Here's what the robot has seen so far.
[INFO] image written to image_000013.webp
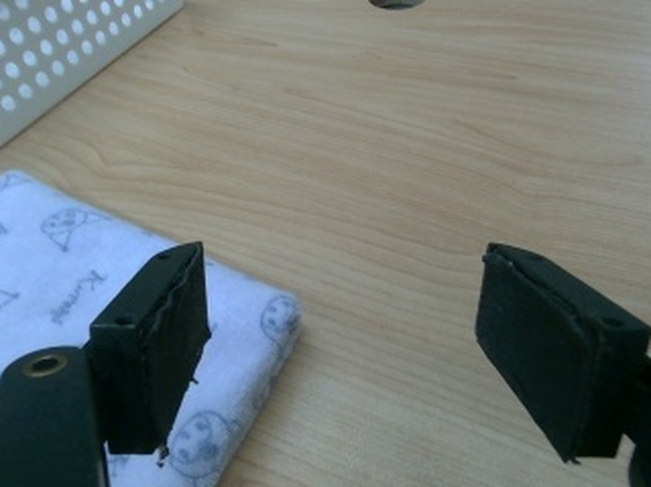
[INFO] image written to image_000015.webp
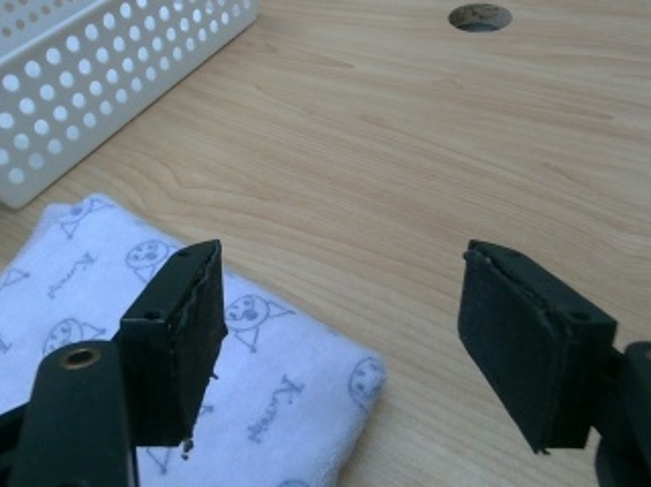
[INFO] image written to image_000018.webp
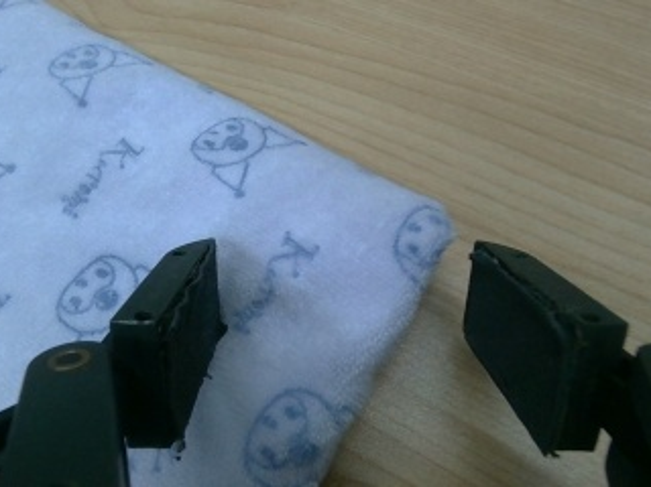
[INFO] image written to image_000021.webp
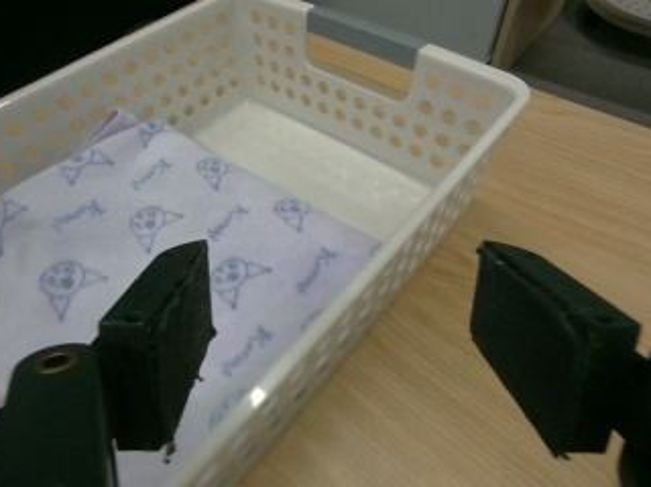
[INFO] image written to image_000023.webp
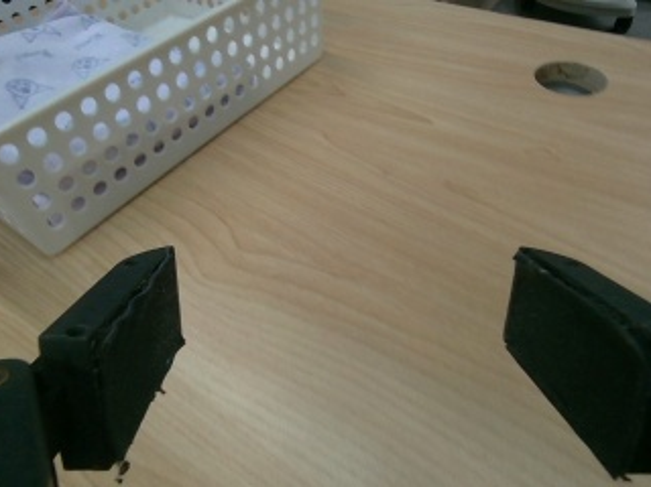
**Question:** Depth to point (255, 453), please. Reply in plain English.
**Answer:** 17.2 cm or so.

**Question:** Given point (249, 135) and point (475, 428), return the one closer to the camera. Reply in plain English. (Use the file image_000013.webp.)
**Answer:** Point (475, 428), by the look of it.

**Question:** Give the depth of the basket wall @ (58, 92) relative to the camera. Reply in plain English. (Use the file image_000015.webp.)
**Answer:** I'd say 26.2 cm.

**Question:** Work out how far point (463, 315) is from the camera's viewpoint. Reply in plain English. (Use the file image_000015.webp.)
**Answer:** Estimated at 10.3 cm.

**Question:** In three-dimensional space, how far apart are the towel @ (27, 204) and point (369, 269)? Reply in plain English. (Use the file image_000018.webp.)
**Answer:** It comes to 9.1 cm.

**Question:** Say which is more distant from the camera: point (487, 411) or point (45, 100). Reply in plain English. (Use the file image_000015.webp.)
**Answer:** Point (45, 100) is farther.

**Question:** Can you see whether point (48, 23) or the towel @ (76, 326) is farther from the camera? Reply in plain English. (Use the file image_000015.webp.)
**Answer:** Point (48, 23) is the farther one.

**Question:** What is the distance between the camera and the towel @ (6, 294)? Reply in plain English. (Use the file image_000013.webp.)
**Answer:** Roughly 17.5 cm from the viewpoint.

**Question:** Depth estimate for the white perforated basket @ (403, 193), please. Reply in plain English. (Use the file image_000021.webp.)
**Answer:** 27.8 cm or so.

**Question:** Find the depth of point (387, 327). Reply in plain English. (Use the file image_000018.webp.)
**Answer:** The depth is 9.1 cm.

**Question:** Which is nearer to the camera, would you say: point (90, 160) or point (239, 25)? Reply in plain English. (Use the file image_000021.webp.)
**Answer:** Point (90, 160).

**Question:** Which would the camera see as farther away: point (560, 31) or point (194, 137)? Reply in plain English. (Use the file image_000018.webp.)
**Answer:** The farther one is point (560, 31).

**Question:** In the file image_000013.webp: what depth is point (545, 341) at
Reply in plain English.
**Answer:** 7.7 cm, roughly.

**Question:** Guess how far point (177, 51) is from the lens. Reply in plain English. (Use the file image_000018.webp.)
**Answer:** Approximately 17.2 cm.

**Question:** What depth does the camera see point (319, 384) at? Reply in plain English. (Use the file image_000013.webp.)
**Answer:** Point (319, 384) sits about 17.3 cm away.

